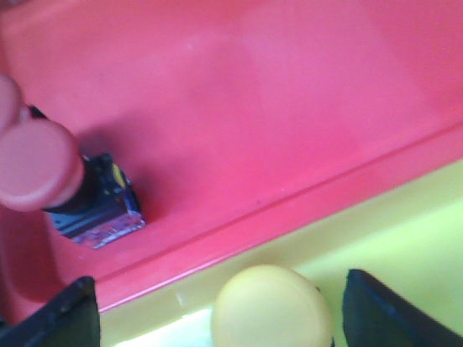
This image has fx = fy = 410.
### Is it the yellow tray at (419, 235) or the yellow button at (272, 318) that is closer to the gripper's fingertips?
the yellow button

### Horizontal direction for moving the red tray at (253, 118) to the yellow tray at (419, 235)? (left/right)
right

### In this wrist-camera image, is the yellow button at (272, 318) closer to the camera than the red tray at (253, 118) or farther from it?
closer

